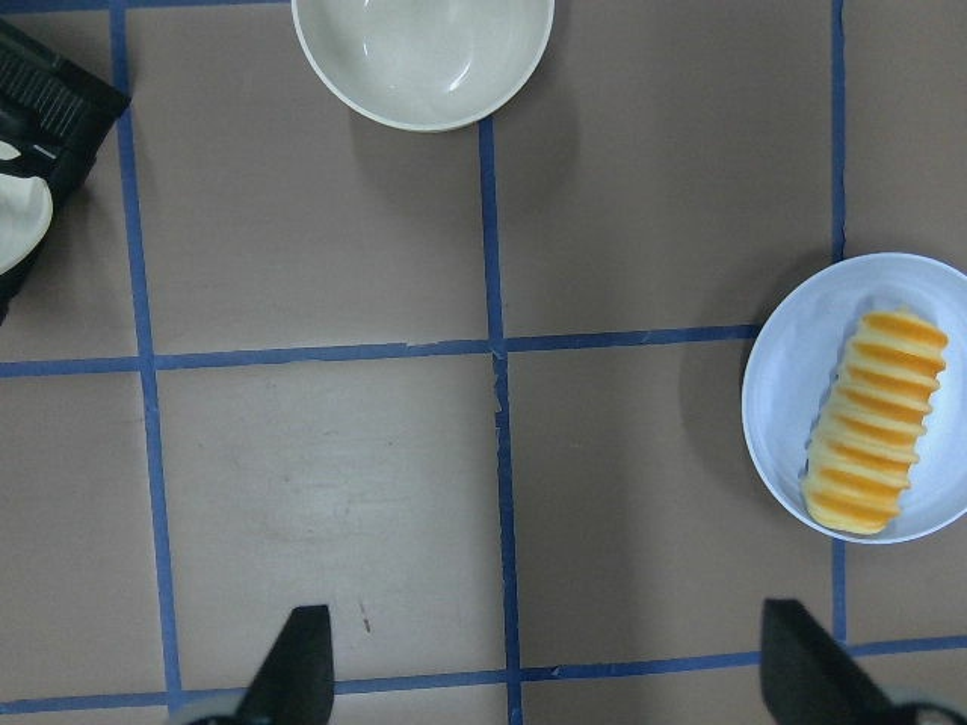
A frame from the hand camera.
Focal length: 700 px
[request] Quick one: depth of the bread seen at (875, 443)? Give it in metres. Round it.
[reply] 0.47 m.
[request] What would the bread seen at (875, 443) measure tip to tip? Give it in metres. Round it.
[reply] 0.16 m.
